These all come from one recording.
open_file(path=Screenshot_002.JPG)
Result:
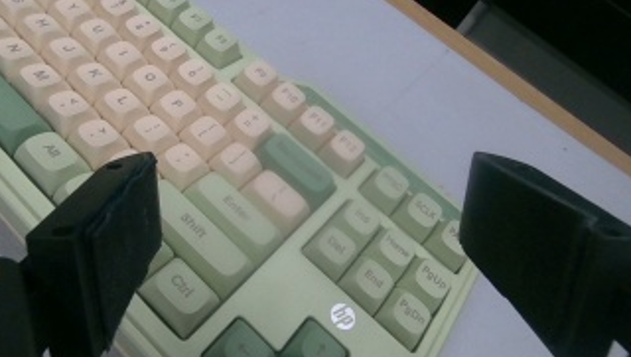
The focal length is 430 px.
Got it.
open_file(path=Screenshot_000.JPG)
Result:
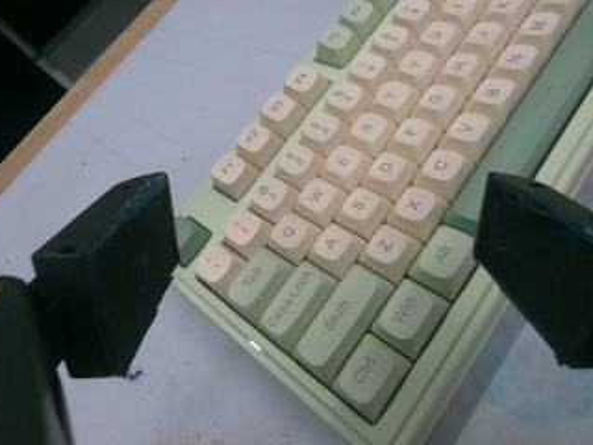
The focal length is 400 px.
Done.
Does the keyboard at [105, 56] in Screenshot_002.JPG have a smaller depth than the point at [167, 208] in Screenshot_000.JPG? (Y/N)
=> N
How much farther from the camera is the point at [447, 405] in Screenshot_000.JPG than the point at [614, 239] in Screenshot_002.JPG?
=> 6.6 centimetres
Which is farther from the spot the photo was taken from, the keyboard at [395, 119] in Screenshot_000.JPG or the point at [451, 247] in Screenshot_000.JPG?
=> the keyboard at [395, 119] in Screenshot_000.JPG
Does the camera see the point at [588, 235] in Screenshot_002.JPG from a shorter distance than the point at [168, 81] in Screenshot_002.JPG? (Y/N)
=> Y
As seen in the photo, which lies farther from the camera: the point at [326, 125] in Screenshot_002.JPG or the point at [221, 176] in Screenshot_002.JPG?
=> the point at [326, 125] in Screenshot_002.JPG
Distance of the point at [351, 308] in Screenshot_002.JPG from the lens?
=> 16.9 centimetres
